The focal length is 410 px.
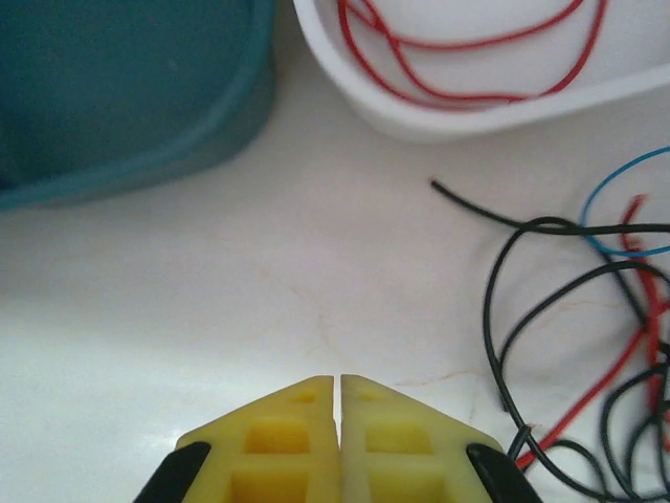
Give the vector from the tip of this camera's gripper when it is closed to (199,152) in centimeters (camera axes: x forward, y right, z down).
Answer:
(4.0, -4.5, -6.6)

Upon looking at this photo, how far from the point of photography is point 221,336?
192mm

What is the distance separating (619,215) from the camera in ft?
0.59

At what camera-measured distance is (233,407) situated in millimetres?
192

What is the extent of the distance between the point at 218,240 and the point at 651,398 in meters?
0.20

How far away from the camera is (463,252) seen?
184 mm

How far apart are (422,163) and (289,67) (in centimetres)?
7.5

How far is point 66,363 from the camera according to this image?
198 millimetres

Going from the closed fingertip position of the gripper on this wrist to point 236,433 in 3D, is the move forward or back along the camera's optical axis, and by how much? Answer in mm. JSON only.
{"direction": "back", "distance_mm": 27}

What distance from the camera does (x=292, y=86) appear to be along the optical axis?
188 mm

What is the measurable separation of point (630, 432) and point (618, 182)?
11.0 cm

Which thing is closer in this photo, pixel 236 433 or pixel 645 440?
pixel 236 433

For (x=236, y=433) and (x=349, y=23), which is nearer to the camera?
(x=236, y=433)

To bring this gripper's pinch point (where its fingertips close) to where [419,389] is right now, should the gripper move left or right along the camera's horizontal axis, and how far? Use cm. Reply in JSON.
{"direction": "right", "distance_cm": 3.8}

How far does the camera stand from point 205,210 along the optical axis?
192mm

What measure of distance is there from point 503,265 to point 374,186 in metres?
0.07

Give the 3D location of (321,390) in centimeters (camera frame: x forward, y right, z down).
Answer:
(8.3, -0.2, 2.8)

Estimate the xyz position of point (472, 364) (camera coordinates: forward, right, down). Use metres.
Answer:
(0.185, 0.063, 0.051)

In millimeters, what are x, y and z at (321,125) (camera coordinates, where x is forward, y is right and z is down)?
(187, -5, -58)

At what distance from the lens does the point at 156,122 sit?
19.0 cm

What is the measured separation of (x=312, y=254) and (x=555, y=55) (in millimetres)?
138

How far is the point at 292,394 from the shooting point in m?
0.08

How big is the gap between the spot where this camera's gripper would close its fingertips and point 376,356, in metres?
0.10

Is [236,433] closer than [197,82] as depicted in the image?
Yes
